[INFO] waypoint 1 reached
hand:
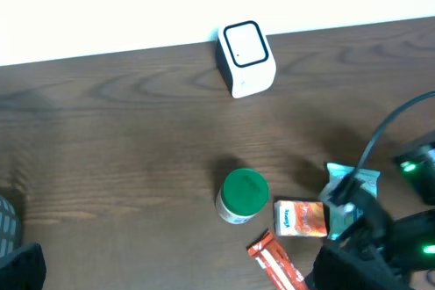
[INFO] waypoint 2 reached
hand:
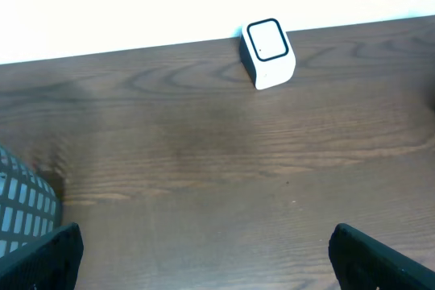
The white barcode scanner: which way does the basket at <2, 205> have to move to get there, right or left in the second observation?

Right

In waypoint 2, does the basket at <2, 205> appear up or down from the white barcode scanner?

Down

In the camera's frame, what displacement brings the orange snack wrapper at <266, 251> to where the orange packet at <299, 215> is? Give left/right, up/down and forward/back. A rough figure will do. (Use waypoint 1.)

5 centimetres to the right, 6 centimetres up, 0 centimetres back

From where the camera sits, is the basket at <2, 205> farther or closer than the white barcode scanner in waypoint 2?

Closer

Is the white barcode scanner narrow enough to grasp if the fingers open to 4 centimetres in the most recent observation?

Nope

